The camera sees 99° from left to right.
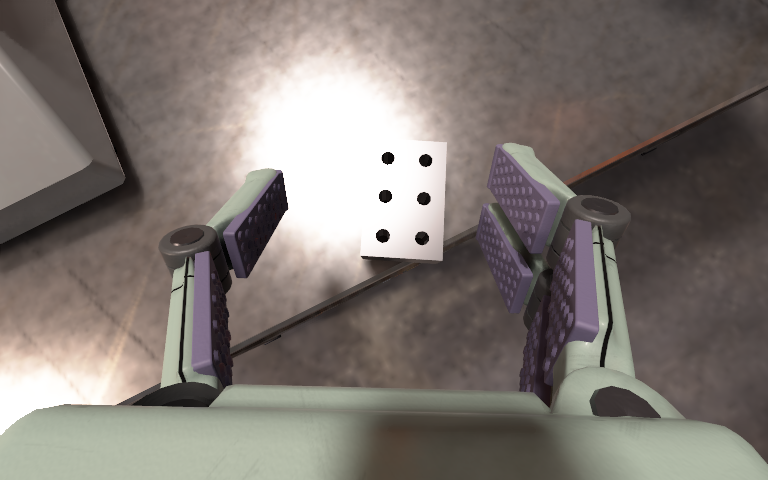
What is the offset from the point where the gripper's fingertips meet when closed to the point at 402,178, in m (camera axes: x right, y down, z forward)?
(0.011, -0.025, 0.076)

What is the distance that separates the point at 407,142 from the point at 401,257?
74 mm

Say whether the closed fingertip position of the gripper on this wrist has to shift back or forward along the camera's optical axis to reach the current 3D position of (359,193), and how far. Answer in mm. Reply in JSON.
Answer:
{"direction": "forward", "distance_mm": 101}

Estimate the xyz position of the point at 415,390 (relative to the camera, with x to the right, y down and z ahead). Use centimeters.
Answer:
(0.4, 2.1, 4.5)

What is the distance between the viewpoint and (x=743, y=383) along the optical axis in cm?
94.3

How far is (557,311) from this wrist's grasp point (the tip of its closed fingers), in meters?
0.076

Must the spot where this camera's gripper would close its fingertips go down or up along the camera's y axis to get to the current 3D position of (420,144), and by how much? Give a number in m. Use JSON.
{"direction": "up", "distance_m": 0.048}

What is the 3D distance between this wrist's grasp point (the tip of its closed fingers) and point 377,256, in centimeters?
7.3

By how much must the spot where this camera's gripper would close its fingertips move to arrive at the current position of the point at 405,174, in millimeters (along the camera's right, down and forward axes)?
(13, -28, 77)

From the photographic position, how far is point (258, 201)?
112 millimetres

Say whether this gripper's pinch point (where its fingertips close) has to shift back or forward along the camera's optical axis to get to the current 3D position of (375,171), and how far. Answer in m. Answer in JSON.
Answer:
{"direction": "forward", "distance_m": 0.077}

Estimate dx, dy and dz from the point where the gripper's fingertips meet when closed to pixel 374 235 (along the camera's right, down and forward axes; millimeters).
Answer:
(-6, 11, 71)

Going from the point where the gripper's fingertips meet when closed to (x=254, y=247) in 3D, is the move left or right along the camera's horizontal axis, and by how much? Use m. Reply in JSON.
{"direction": "left", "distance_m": 0.044}

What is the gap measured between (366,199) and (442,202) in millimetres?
47

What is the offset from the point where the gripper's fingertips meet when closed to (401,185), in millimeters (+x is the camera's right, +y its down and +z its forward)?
(11, -21, 75)

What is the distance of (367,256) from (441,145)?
0.085 m

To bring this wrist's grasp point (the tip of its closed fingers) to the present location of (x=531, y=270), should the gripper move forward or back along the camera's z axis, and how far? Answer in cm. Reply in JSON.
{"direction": "back", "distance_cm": 2.0}

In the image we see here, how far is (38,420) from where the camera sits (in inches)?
1.40

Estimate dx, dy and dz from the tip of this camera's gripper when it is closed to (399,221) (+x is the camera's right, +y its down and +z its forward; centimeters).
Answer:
(0.9, 0.2, 7.2)

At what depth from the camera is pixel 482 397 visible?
0.044 m
